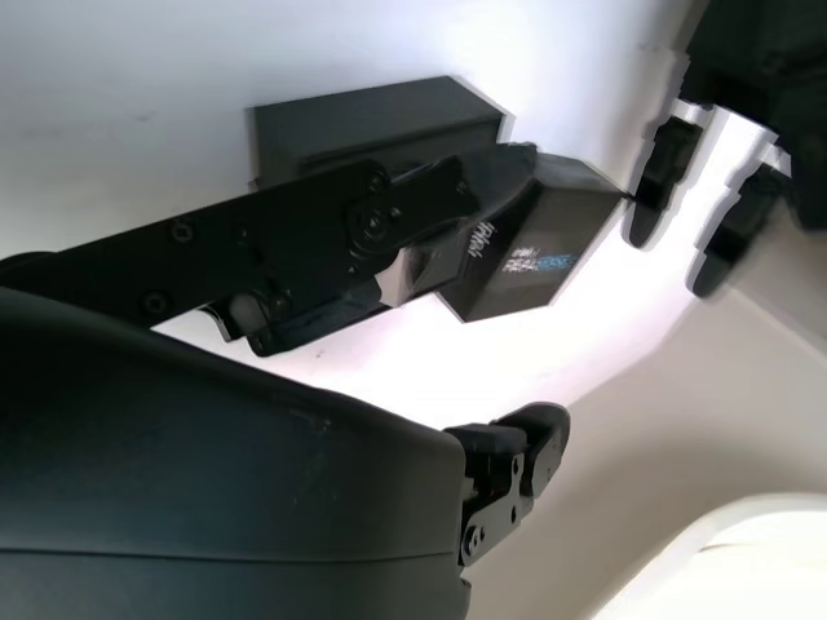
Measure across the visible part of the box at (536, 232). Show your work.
Actual span ~ 12.0 cm
Opposite edges: (470, 321), (587, 166)
Span in the image = sqrt((587 - 470)**2 + (321 - 166)**2) = 194 px
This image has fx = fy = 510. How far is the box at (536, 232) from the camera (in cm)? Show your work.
Distance = focal length * actual span / span in the image = 510 * 12.0 / 194 = 31.5 cm
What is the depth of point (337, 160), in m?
0.17
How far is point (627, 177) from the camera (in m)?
0.39
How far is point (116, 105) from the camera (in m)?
0.15
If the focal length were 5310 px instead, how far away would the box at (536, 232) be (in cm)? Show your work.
Distance = focal length * actual span / span in the image = 5310 * 12.0 / 194 = 328.5 cm
